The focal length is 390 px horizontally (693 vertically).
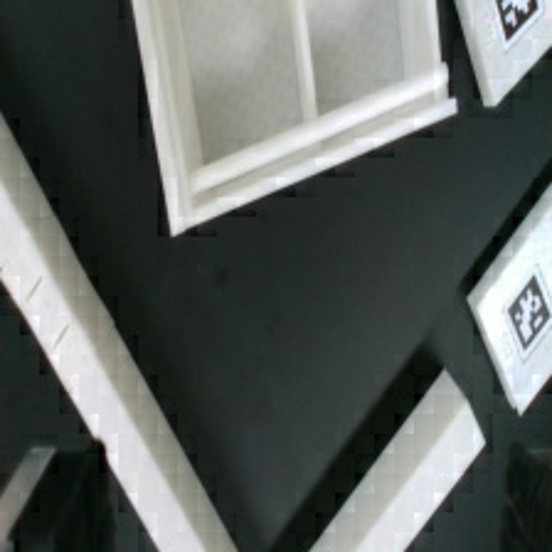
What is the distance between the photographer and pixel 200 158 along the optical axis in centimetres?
22.7

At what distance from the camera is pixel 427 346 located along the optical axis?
0.255 metres

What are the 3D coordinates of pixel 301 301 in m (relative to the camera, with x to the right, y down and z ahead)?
(0.014, 0.011, 0.249)

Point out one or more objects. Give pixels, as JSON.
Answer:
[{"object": "box", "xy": [296, 99]}]

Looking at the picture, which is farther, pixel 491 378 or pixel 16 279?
pixel 491 378

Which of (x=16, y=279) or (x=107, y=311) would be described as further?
(x=107, y=311)

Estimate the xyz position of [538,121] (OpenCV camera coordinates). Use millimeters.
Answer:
(160, -52, 241)

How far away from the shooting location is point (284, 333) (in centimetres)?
25.0

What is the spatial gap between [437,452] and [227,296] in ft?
0.448

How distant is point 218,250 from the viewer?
0.795 feet

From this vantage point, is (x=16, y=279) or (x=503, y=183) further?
(x=503, y=183)

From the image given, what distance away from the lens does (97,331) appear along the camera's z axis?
0.226 metres

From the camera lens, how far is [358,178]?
0.790ft

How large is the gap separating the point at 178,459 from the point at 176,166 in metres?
0.117

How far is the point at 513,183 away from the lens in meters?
0.245

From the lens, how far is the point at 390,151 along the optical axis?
0.240m

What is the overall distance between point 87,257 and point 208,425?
0.312ft

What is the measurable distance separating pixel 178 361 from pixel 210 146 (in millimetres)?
80
